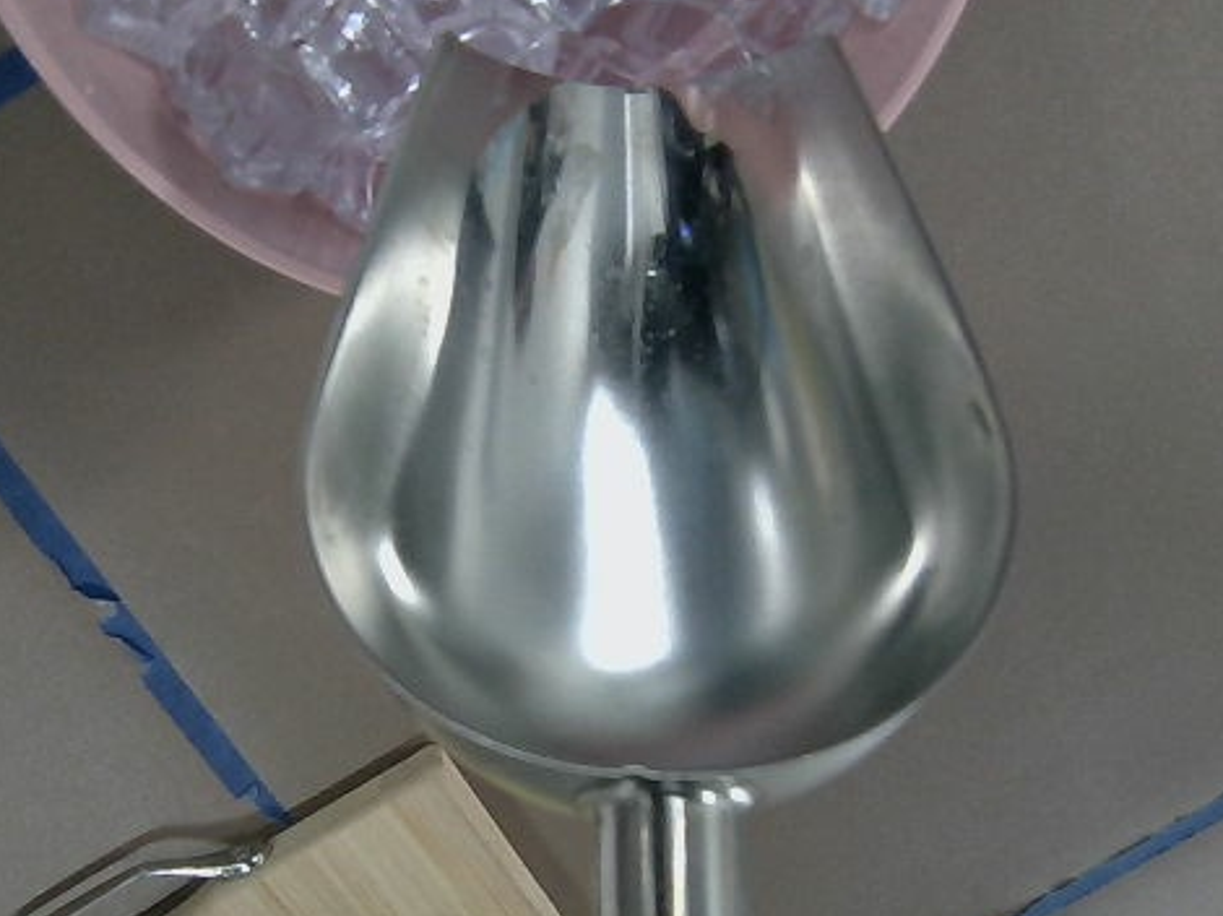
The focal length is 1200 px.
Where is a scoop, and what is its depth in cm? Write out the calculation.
Position in the image: (662, 477)
Edges: (424, 717), (1007, 467)
Size in the image = √((1007 − 424)² + (717 − 467)²) = 634 px
Actual size ≈ 6.8 cm
Distance = focal length × actual size ÷ size in the image = 1200 × 6.8 ÷ 634 = 12.9 cm
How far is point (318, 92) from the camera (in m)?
0.26
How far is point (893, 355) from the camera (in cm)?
12.5
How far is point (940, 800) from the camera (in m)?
0.42
